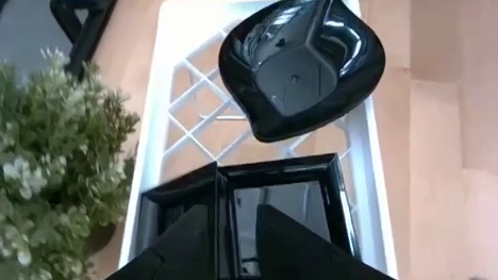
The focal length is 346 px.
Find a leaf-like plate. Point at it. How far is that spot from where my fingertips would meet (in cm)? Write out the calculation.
Where the fingertips would meet: pixel (234, 221), depth ≈ 11.0 cm
Leaf-like plate: pixel (302, 62), depth ≈ 18.9 cm
Ahead = object depth - fingertip depth = 18.9 - 11.0 = 7.9 cm
Right of the fingertips ≈ 4.5 cm
Down from the fingertips ≈ -7.3 cm
Total distance = √(ahead² + right² + down²) = √(7.9² + 4.5² + (-7.3)²) = 11.7 cm
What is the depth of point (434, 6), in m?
0.418
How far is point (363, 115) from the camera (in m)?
0.195
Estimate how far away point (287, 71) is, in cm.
19.0
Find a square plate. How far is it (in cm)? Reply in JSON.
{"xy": [299, 200], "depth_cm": 16.9}
